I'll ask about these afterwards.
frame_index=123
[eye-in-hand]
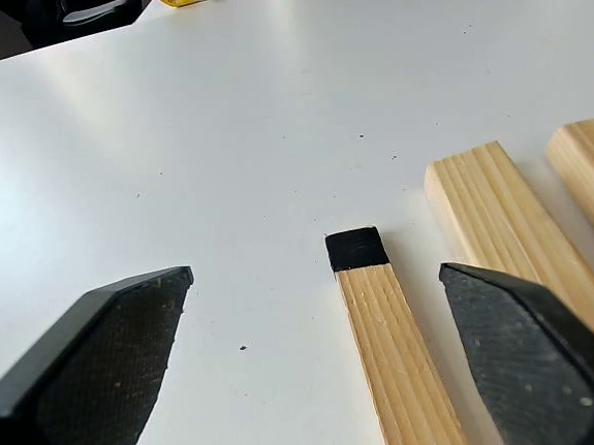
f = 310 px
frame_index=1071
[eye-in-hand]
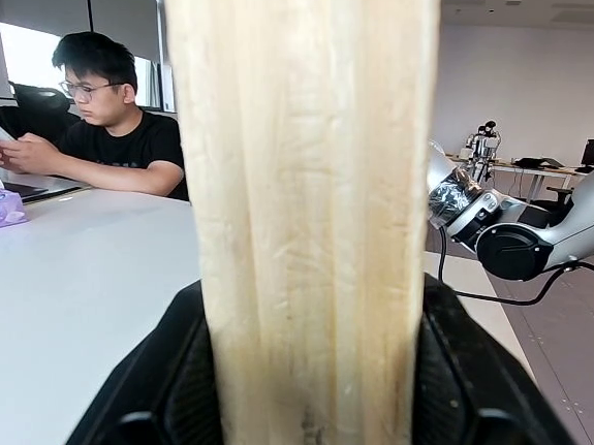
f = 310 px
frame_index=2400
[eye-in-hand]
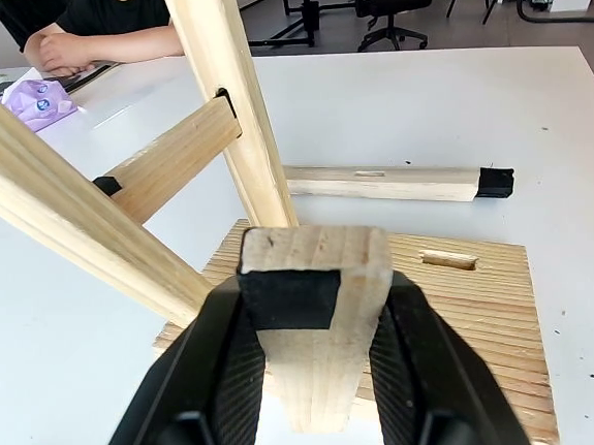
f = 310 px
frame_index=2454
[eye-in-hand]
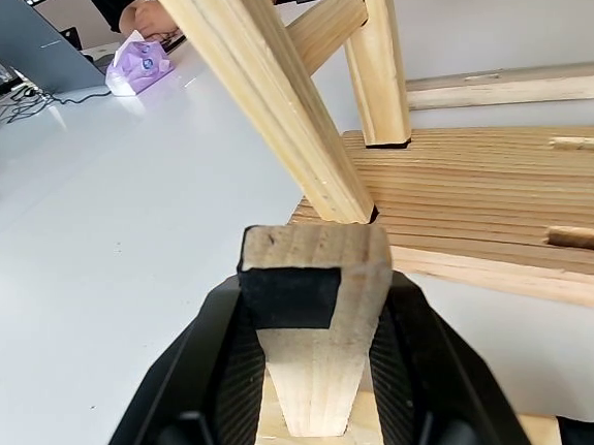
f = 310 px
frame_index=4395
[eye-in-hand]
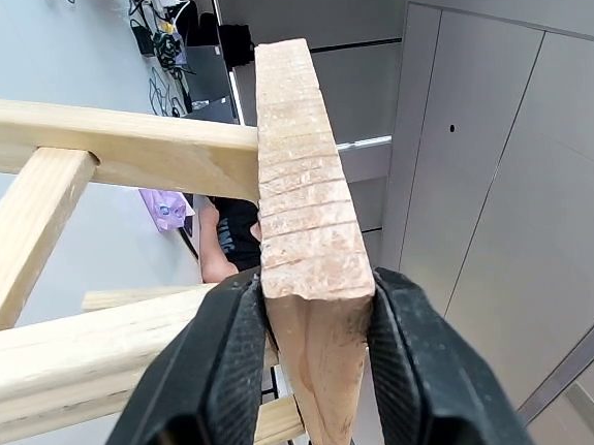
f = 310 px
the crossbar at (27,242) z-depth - 111 millimetres
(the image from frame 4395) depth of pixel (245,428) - 64 millimetres
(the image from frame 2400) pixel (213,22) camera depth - 193 millimetres
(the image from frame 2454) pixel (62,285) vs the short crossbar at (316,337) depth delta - 230 millimetres
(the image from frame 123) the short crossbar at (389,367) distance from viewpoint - 109 millimetres
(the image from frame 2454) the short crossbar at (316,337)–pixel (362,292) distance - 19 millimetres
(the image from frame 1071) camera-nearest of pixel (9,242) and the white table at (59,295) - The white table at (59,295)
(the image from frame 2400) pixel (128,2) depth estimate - 983 millimetres
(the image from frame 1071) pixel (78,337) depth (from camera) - 341 millimetres
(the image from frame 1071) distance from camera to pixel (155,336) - 60 millimetres
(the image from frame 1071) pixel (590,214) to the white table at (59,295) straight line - 604 millimetres
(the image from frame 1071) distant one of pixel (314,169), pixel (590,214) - Pixel (590,214)
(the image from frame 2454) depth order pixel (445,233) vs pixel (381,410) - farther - Pixel (445,233)
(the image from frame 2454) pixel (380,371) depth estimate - 72 millimetres
